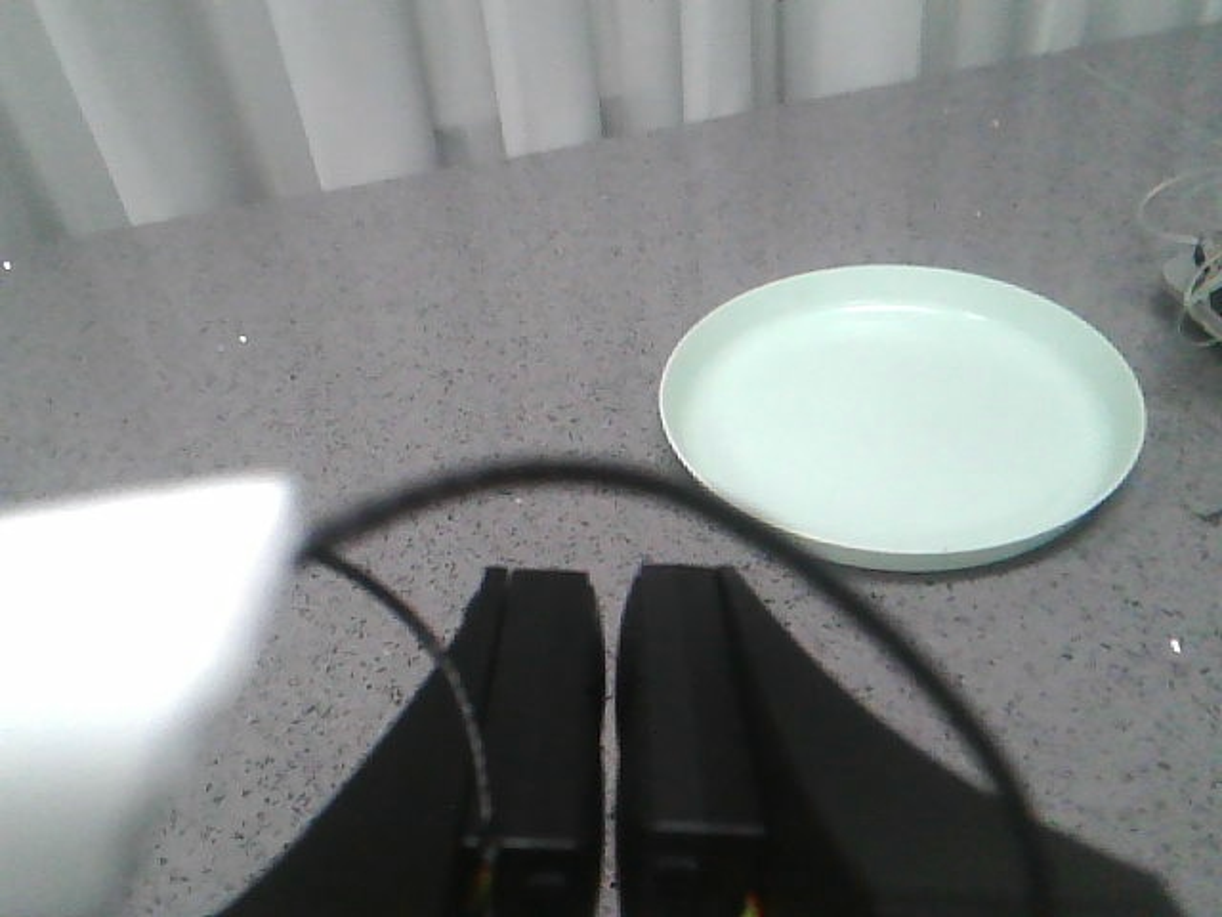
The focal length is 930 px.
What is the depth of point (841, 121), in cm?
64.5
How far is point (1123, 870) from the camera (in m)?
0.065
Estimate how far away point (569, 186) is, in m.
0.614
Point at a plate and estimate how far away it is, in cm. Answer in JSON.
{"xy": [913, 419], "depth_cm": 38.6}
